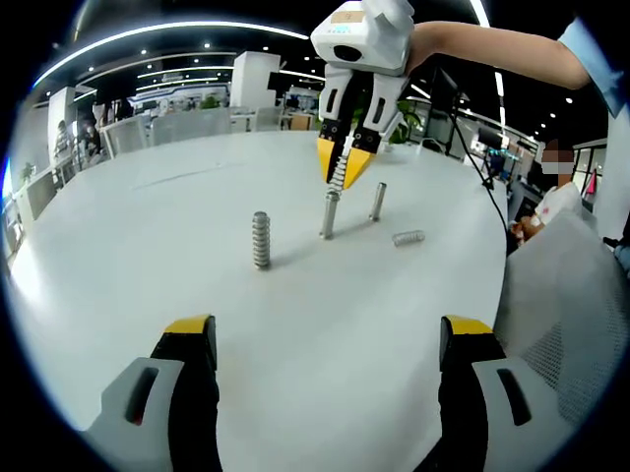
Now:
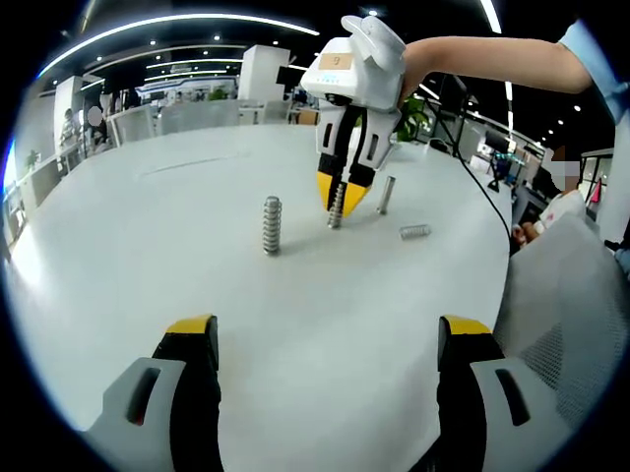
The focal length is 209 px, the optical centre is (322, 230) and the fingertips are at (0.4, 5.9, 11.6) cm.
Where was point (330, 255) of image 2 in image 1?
[323, 264]
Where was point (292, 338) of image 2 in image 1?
[288, 349]
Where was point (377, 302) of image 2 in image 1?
[373, 311]
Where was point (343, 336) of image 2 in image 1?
[339, 346]
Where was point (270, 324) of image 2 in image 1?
[265, 335]
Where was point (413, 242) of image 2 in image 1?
[407, 248]
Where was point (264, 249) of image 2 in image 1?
[255, 264]
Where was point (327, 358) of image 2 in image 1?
[324, 368]
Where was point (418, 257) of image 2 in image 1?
[413, 262]
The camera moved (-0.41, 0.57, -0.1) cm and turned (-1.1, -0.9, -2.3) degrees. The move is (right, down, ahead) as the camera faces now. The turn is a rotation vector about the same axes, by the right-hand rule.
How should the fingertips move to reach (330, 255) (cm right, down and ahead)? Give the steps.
Same point in image 1: (323, 264)
Lens distortion: small
Corrected for the turn = (323, 264) rotated by (1.1, 0.9, 2.3) degrees = (325, 260)
Shift in x = 325 - 330 = -5 px, too small to triangulate
Estimated depth ≈ 21.6 cm
Right of the camera = (x - centre x) * depth / focal length = (330 - 322) * 21.6 / 209 = 0.8 cm
Down from the camera = (y - centre y) * depth / focal length = (255 - 230) * 21.6 / 209 = 2.6 cm
Offset = (right, down, depth) - fingertips = (0.8, 2.6, 21.6) - (0.4, 5.9, 11.6) = (0.4, -3.3, 10.0) cm
Would closing now pinch that exact spot? no
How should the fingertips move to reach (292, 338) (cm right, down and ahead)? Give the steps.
Same point in image 1: (288, 349)
Lens distortion: too large to triangulate
Estimated depth ≈ 13.3 cm
Right of the camera ≈ -2.1 cm
Down from the camera ≈ 7.7 cm
Offset = (right, down, depth) - fingertips = (-2.1, 7.7, 13.3) - (0.4, 5.9, 11.6) = (-2.5, 1.8, 1.7) cm
Would closing now pinch that exact spot? no
